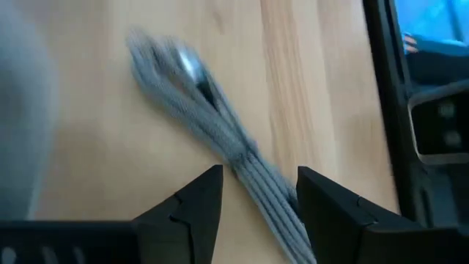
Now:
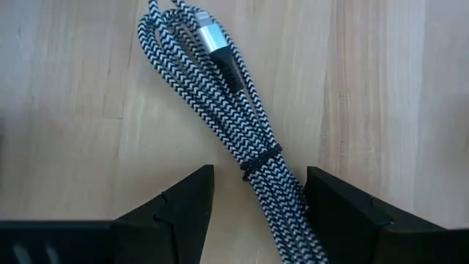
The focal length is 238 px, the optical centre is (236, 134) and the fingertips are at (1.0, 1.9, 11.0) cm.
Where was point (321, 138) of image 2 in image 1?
[273, 147]
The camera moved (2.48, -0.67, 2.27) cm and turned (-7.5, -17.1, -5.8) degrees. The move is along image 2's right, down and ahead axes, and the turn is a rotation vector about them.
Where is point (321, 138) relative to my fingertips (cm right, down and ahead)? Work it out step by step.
Same point in image 1: (273, 147)
Lens distortion: small
With the camera's turn undone = (273, 147) rotated by (7.5, 17.1, 5.8) degrees = (352, 123)
Disparity in x = 352 - 321 = 31 px
Pixels from centre = 352 - 236 = 116 px
Depth = (focal length × move right - pixels from centre × move ahead) / disparity = (238 × 2.48 - 116 × 2.27) / 31 = (590.24 - 263.32) / 31 = 326.92 / 31 = 10.5 cm
Right of the camera = (x - centre x) × depth / focal length = (321 - 236) × 10.5 / 238 = 3.8 cm
Down from the camera = (y - centre y) × depth / focal length = (138 - 134) × 10.5 / 238 = 0.2 cm
Offset = (right, down, depth) - fingertips = (3.8, 0.2, 10.5) - (1.0, 1.9, 11.0) = (2.8, -1.7, -0.5) cm
Between the fingers? maybe
